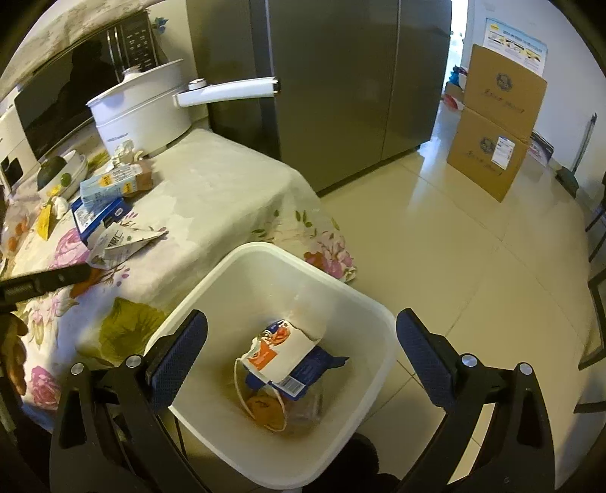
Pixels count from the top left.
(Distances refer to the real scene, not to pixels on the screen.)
pixel [139, 130] / pixel [203, 405] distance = 47.8cm.
pixel [292, 81] / pixel [458, 192] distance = 75.2cm.
estimated 3D distance, pixel [337, 313] to pixel [495, 226] = 78.6cm.
distance from camera to pixel [495, 226] = 65.0cm.
distance from camera to pixel [337, 313] = 28.5cm.
range to pixel [350, 53] = 40.0cm.
